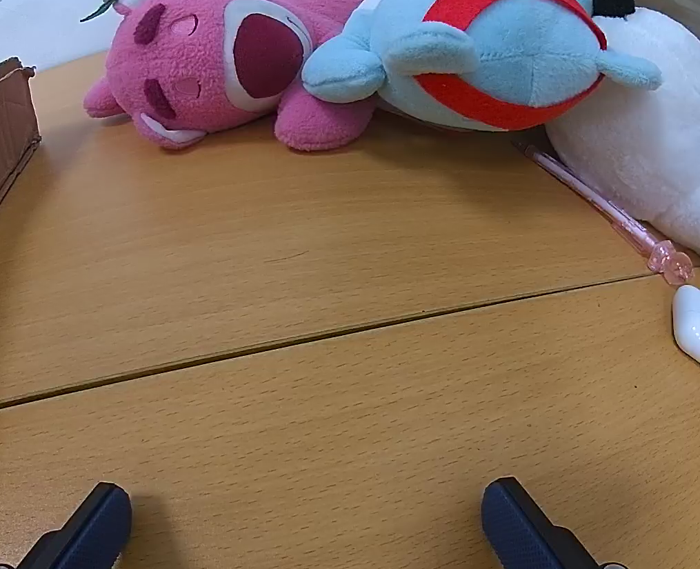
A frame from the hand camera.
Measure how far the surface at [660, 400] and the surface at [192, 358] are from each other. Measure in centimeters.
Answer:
Just about 18.2 centimeters.
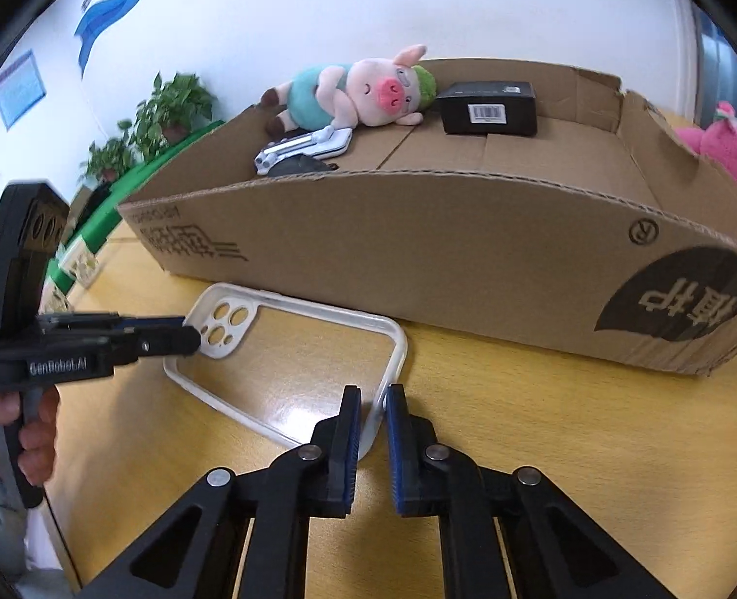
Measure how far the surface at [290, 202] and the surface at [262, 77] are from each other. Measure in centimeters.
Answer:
Just about 111.6 centimeters.
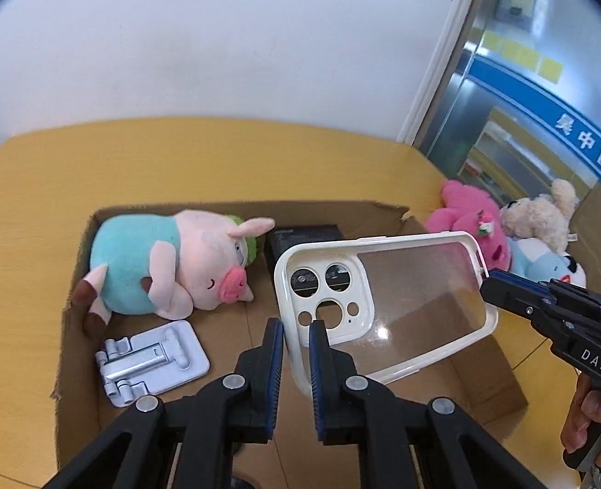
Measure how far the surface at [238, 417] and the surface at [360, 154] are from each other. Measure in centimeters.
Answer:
Just about 75.2 centimeters.
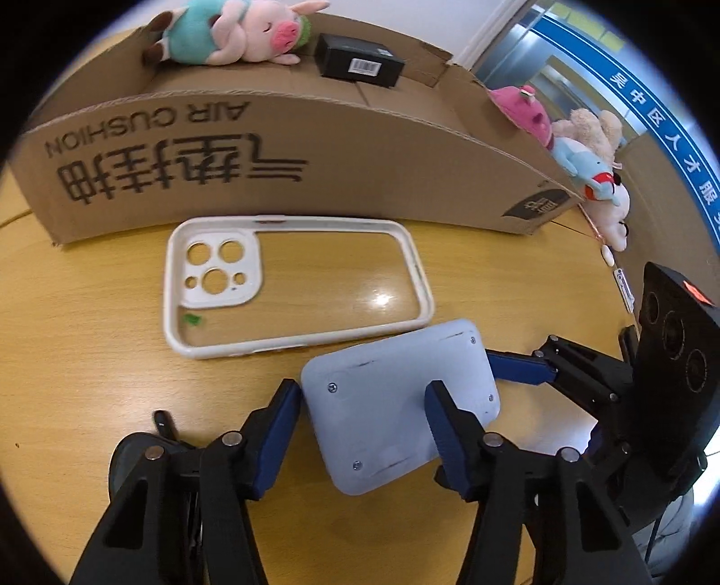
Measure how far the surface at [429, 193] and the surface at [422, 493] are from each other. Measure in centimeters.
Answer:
Just about 17.8 centimeters.
